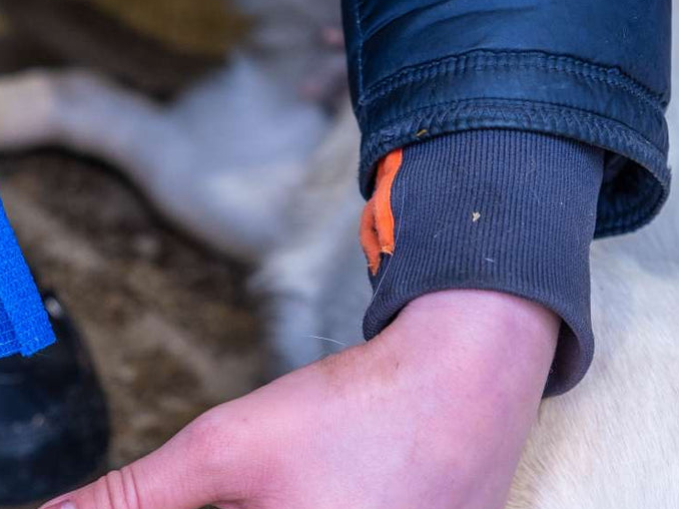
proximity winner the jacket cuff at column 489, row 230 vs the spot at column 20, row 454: The jacket cuff at column 489, row 230
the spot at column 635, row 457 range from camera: 693 mm
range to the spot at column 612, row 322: 733 mm
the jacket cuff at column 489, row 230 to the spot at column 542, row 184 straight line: 30 mm
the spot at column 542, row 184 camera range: 639 mm
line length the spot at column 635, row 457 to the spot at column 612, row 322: 65 mm
